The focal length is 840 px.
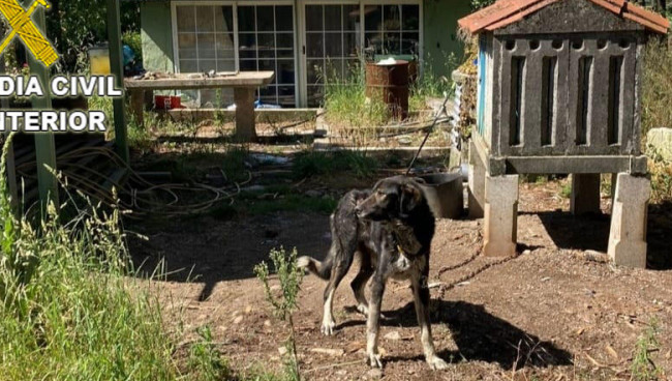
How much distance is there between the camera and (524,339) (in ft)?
15.6

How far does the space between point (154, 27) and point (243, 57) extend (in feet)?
6.22

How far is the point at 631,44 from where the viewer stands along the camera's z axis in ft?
19.2

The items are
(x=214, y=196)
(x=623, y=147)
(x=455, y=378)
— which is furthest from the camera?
(x=214, y=196)

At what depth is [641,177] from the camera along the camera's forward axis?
5993mm

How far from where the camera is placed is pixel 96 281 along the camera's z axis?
13.9ft

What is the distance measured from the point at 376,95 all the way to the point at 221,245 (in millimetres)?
6921

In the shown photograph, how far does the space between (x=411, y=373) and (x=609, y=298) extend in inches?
69.5

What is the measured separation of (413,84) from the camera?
15867 millimetres

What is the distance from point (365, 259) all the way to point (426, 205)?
0.78 metres

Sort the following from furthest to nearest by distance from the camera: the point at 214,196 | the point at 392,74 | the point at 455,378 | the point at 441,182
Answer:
the point at 392,74 > the point at 214,196 > the point at 441,182 > the point at 455,378

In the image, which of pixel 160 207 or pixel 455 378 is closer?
pixel 455 378

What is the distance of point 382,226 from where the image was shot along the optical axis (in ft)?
14.5

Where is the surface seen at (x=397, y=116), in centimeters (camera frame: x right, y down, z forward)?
(100, -120, 1352)

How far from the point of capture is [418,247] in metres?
4.31

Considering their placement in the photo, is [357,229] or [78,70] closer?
[357,229]

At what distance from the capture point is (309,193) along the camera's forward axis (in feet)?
30.1

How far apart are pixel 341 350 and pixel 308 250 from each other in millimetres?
2229

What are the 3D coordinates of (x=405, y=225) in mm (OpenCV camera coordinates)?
(352, 174, 4212)

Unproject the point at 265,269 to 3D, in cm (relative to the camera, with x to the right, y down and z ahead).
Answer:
(-34, 37, 399)

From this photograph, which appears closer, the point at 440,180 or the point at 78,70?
the point at 440,180

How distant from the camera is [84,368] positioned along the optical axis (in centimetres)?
343

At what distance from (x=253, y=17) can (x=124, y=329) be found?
45.7 feet
